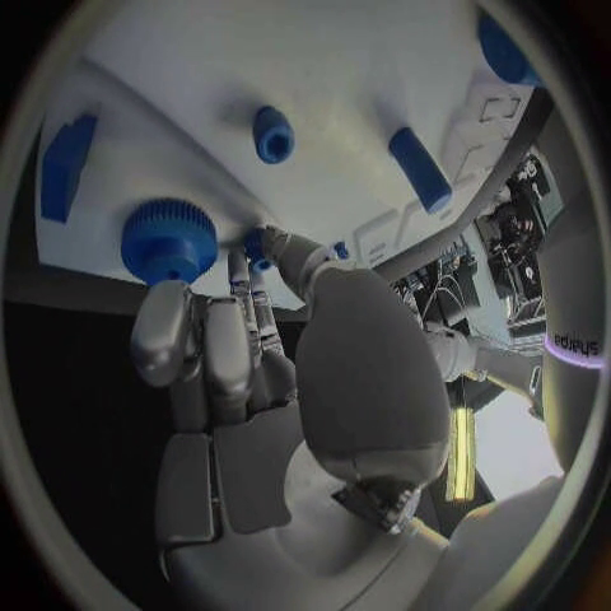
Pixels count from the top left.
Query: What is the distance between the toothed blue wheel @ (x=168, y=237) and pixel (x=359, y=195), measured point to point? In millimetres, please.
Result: Best guess: 134 millimetres.
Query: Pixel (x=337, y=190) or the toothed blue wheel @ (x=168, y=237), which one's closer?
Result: Looks like the toothed blue wheel @ (x=168, y=237).
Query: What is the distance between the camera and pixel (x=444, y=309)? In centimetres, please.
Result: I'd say 75.3 centimetres.
